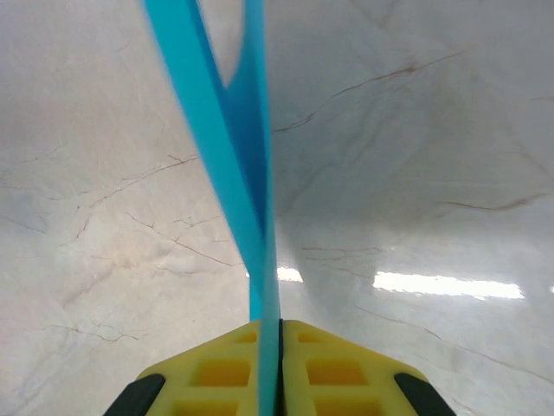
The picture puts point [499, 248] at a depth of 4.4in.
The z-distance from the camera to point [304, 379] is 2.4in.
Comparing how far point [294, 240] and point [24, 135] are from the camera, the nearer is point [294, 240].
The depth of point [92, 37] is 5.8in.
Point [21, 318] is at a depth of 9.4in.
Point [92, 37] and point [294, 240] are 4.9in apart.
